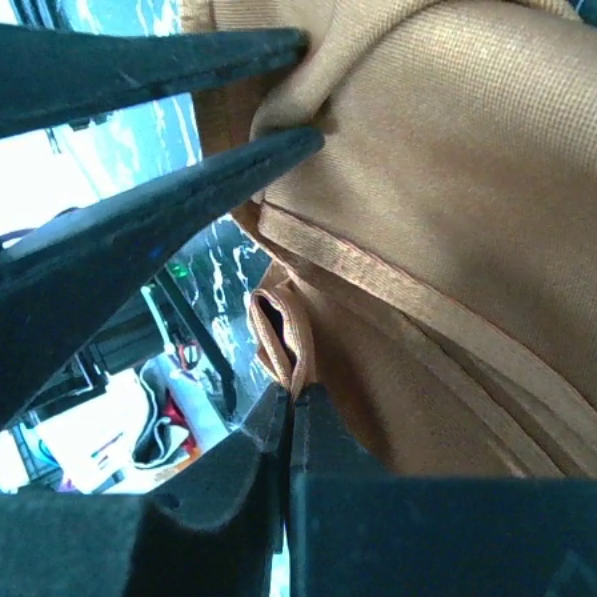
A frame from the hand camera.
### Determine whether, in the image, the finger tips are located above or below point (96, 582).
In the image, the finger tips are above point (96, 582).

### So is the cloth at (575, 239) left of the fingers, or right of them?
Easy: right.

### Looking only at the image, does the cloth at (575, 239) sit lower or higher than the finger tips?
The cloth at (575, 239) is higher in the image.

